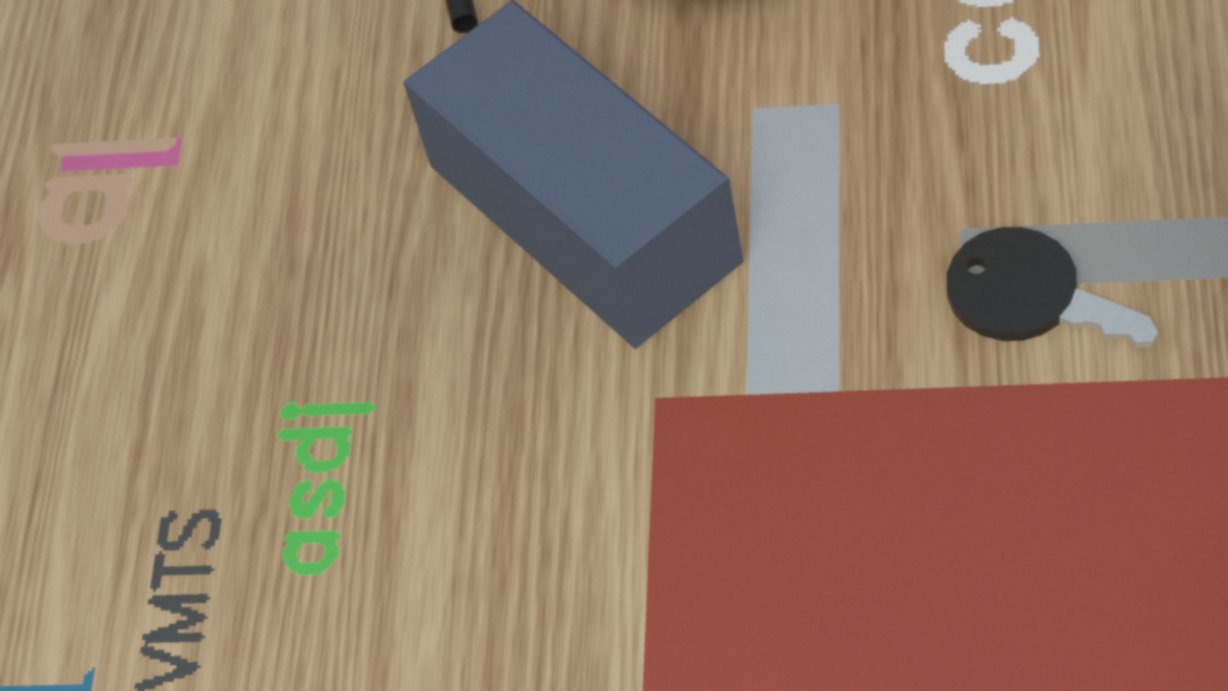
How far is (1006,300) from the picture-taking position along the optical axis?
1.809 feet

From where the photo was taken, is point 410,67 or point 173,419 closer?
point 173,419

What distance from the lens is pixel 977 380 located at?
546mm

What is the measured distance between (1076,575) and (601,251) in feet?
0.365

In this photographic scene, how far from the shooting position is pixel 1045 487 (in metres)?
0.530

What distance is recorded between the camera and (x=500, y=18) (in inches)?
22.56

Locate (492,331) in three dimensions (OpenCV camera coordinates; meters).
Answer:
(-0.025, -0.003, 0.568)

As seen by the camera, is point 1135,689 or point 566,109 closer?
point 1135,689

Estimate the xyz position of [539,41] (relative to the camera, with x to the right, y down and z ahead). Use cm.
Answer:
(-1.5, -6.3, 56.8)

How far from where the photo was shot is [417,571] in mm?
539

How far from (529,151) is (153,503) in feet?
0.344

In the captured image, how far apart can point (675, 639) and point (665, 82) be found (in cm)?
13.6

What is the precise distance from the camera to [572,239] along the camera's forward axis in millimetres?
546

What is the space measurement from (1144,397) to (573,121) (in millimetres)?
127

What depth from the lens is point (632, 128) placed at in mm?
552

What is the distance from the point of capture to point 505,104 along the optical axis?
56.0 centimetres

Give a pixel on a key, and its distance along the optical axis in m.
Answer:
[1031, 291], 0.552 m
